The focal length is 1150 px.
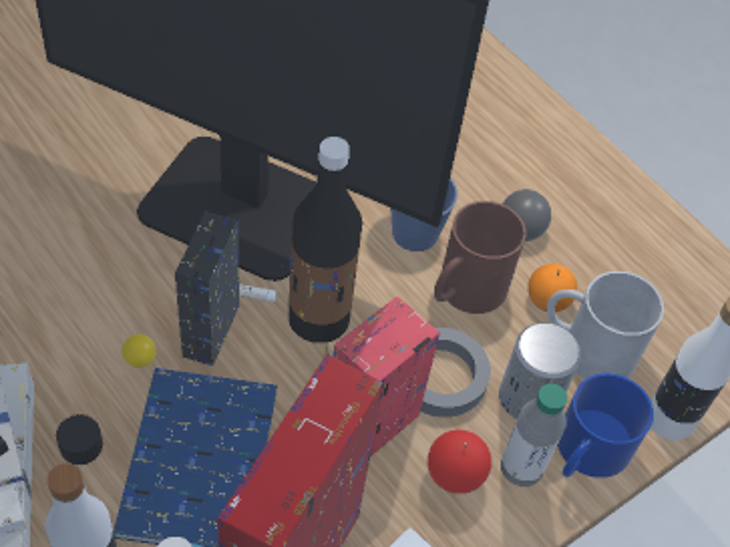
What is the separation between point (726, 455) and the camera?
7.746 ft

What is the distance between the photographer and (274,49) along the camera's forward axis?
1.24m

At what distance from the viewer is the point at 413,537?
1.23 meters

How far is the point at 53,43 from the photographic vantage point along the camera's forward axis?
1.41 meters

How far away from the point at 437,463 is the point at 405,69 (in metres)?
0.42

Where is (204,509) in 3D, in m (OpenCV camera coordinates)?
(-0.174, 0.255, 1.221)

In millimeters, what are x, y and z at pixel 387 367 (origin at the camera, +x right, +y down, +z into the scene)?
(23, 95, 1158)

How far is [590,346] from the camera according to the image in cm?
133.5

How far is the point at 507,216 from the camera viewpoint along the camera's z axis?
139.1cm

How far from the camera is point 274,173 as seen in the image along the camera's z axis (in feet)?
4.99

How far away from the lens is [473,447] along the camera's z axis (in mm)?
1238

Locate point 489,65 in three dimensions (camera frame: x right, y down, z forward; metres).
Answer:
(0.182, -0.302, 1.695)

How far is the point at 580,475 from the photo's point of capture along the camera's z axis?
130.2cm
